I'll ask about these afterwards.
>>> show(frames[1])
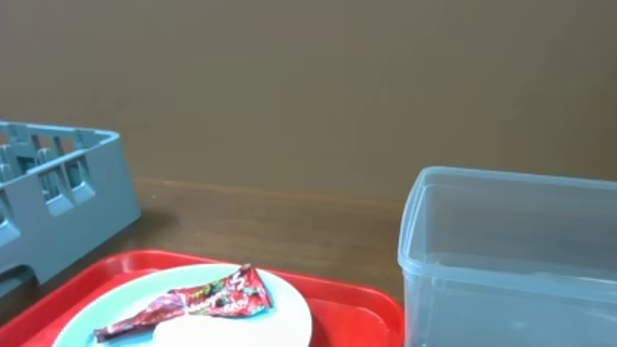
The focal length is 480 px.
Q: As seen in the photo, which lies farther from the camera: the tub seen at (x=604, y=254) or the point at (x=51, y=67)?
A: The point at (x=51, y=67)
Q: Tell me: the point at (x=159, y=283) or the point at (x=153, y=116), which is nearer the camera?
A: The point at (x=159, y=283)
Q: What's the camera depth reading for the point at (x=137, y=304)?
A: Approximately 41.6 cm
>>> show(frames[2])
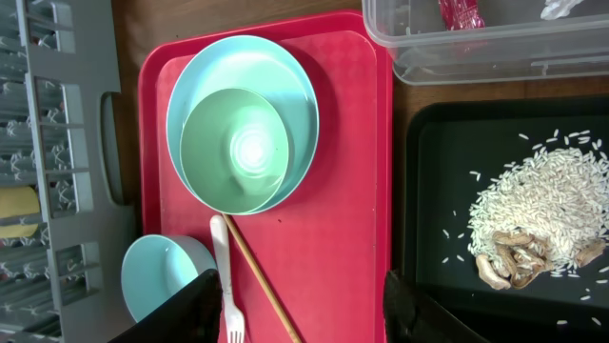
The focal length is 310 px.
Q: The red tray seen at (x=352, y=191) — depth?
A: Approximately 30.2 cm
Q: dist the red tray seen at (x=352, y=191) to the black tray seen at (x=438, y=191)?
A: Approximately 7.7 cm
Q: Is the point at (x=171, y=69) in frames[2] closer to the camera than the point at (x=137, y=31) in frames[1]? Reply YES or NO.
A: YES
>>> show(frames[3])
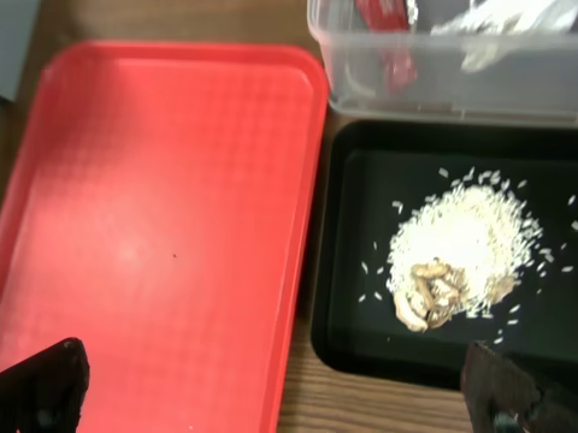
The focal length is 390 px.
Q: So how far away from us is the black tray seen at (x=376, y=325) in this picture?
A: Approximately 30.5 cm
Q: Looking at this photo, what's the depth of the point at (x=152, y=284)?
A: Approximately 34.3 cm
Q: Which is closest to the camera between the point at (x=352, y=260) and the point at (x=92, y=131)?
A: The point at (x=352, y=260)
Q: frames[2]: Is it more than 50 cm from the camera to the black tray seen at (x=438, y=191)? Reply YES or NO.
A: NO
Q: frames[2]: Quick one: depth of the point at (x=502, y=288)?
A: Approximately 25.6 cm
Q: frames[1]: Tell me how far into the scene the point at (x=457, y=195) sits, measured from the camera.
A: Approximately 44.2 cm
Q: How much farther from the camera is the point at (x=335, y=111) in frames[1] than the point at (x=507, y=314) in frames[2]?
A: 35.2 cm
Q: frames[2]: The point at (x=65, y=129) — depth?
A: Approximately 34.5 cm
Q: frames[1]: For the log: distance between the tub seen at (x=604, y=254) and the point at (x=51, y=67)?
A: Approximately 72.6 cm
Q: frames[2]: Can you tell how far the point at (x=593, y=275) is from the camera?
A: Approximately 23.5 cm
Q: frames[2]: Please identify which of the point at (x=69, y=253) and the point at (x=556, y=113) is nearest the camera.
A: The point at (x=556, y=113)
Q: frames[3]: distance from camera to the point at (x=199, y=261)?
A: Approximately 34.0 cm
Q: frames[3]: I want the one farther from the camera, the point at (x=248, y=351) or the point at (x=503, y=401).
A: The point at (x=248, y=351)
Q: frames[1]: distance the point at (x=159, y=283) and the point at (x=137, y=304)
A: Approximately 2.6 cm
